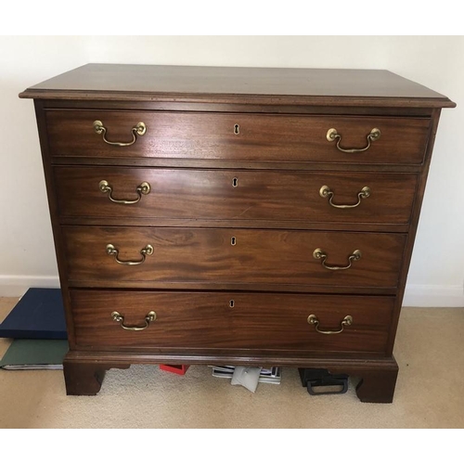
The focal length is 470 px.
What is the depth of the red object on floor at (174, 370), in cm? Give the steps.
Endpoints: (159, 368), (188, 369)
Physical size ≈ 9.7 cm
Apparent size = √((188 - 159)² + (369 - 368)²) = 29 px
Distance from the camera = focal length × physical size / apparent size = 470 × 9.7 / 29 = 157.2 cm
